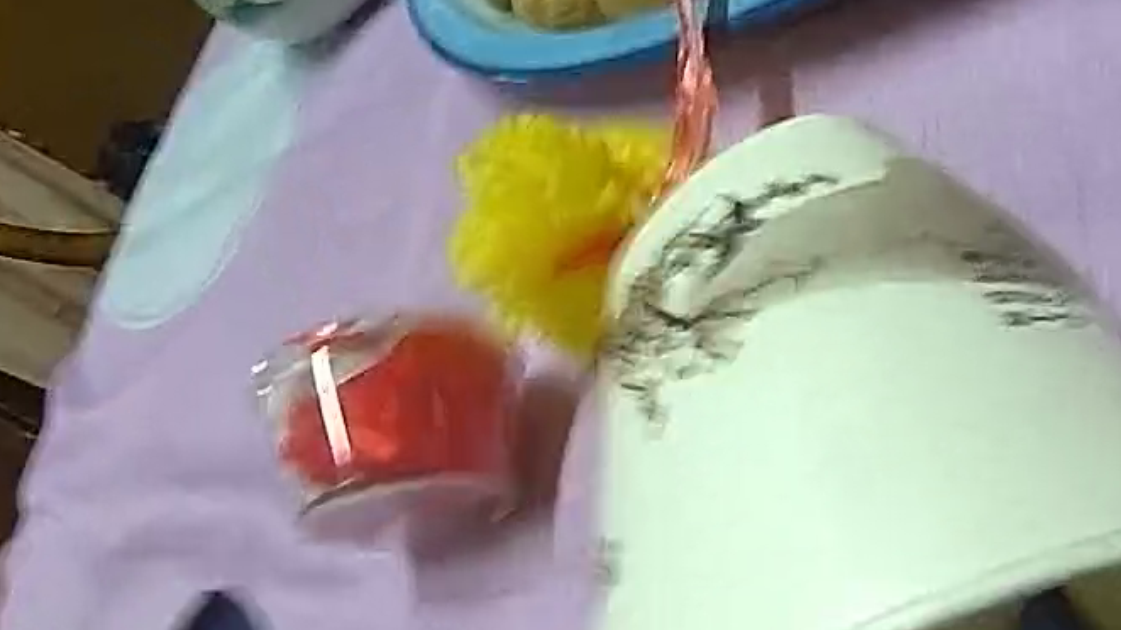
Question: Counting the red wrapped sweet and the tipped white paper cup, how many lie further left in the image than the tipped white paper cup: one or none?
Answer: One

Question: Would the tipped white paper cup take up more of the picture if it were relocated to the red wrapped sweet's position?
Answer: No

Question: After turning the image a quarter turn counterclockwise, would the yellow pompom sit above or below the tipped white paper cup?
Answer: Below

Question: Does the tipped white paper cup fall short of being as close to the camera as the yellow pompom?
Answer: No

